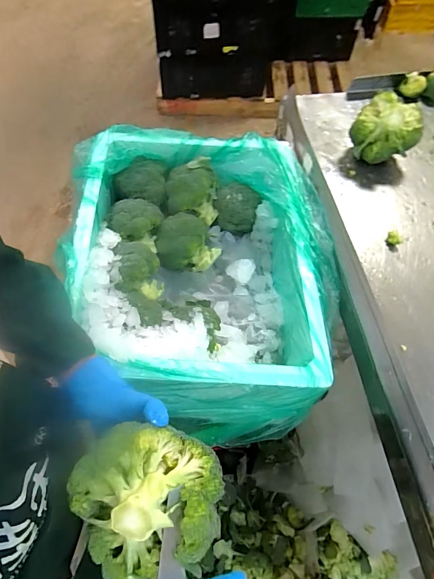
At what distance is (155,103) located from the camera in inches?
77.05

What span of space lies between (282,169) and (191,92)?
1430 mm

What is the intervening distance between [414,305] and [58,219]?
1572 millimetres

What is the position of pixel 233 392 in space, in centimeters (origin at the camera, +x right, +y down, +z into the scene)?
(2.2, 15.8, 50.5)

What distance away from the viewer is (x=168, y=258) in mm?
716

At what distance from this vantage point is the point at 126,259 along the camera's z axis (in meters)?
0.60

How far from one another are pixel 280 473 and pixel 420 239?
2.145 feet

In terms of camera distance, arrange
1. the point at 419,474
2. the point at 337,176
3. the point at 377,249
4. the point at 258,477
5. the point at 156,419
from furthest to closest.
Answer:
the point at 258,477 → the point at 337,176 → the point at 377,249 → the point at 419,474 → the point at 156,419

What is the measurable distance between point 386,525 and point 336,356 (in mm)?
454

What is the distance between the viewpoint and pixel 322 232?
64.3cm

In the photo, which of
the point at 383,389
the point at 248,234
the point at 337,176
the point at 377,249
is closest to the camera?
the point at 383,389

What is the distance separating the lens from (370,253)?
61.4 centimetres

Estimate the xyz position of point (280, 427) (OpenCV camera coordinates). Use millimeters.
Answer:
(114, 259, 621)

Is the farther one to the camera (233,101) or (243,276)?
(233,101)

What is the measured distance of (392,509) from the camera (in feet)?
2.63

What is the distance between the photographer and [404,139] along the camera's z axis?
0.67 m

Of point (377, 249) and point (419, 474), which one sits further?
point (377, 249)

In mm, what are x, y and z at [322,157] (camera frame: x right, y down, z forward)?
(199, -247, 735)

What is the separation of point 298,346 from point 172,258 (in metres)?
0.31

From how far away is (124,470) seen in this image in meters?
0.26

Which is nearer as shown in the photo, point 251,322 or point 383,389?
point 383,389

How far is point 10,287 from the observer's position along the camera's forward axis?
34.8 cm

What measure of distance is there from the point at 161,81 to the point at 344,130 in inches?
56.53
